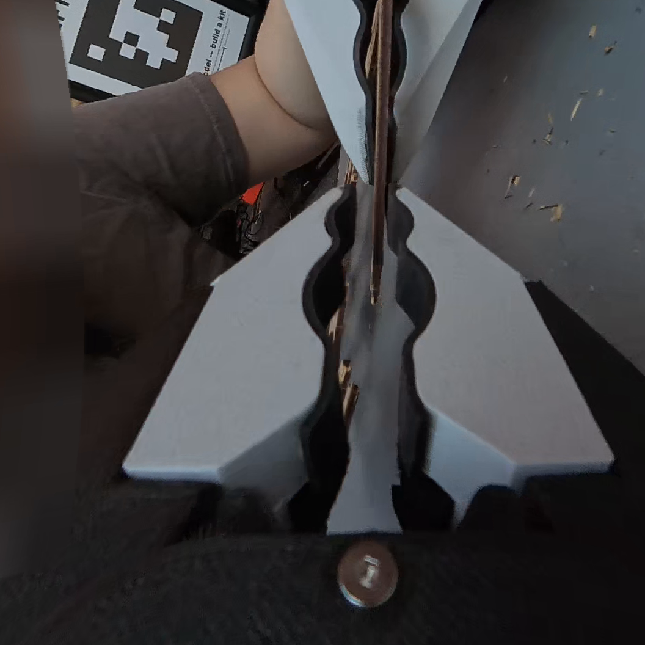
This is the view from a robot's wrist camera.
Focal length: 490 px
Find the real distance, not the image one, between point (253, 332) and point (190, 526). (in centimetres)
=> The distance is about 3.1 centimetres.
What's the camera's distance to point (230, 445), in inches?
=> Depth: 2.9 inches.
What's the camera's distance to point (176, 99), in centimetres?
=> Roughly 38.5 centimetres from the viewpoint.
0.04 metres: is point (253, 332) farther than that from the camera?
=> Yes.
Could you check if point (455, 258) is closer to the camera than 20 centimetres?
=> Yes.
